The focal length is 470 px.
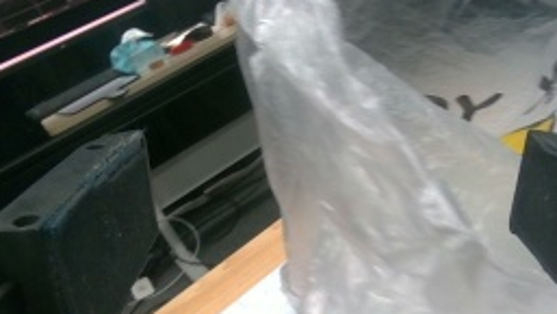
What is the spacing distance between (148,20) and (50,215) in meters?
1.66

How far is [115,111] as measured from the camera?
107.8 centimetres

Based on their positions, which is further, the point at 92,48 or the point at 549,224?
the point at 92,48

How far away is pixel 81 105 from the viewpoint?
123.3cm

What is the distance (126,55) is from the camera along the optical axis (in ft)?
4.43

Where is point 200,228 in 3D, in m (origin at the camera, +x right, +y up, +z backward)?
(-0.327, -0.306, -2.013)

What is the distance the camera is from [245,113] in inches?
74.18

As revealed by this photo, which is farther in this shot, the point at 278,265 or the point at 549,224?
the point at 278,265

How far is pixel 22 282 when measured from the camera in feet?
0.24

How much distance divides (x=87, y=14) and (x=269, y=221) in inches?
37.19

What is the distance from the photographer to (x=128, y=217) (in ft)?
0.31

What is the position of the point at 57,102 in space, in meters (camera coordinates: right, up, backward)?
(-0.605, 0.147, -1.349)

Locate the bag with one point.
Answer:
(415,146)

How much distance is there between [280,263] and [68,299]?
43.0 cm

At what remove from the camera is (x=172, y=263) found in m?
1.80

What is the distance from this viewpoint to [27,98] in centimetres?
160.6

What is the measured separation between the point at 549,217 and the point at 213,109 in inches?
69.64

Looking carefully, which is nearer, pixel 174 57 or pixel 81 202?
pixel 81 202
